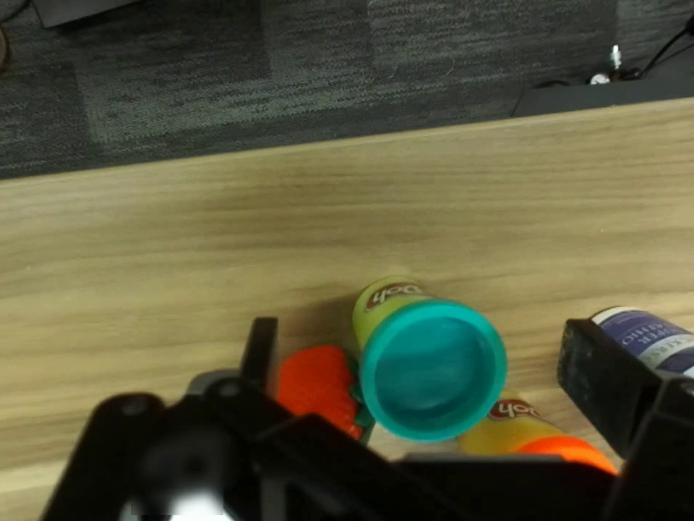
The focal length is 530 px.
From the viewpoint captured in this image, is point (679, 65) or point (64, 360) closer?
point (64, 360)

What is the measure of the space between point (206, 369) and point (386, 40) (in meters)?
1.17

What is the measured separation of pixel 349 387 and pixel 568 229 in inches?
4.70

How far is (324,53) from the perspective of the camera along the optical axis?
1.22m

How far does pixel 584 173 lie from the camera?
23.1 centimetres

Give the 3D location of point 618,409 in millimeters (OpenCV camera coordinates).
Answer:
(67, 37, 134)

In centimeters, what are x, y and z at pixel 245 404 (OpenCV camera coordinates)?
(-2.1, 3.0, 10.8)

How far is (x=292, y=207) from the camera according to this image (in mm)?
213

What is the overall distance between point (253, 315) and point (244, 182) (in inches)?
2.19

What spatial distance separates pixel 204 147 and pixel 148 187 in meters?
1.09

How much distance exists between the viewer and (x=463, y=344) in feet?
0.61

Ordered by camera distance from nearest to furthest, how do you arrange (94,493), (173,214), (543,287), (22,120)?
(94,493) → (173,214) → (543,287) → (22,120)

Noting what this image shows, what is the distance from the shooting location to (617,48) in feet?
4.43

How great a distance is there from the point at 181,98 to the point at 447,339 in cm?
116.2

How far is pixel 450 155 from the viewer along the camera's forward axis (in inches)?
8.61

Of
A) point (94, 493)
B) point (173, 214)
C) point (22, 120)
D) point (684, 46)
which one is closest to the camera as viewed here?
point (94, 493)

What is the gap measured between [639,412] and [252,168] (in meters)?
0.15

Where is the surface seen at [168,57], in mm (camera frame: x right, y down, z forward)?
(-400, -453, 1168)

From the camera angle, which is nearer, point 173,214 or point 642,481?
point 642,481

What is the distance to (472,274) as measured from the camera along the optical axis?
234 millimetres

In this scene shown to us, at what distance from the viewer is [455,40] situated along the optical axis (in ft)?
4.17

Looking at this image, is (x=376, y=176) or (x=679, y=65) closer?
(x=376, y=176)

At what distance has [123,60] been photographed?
1.15m
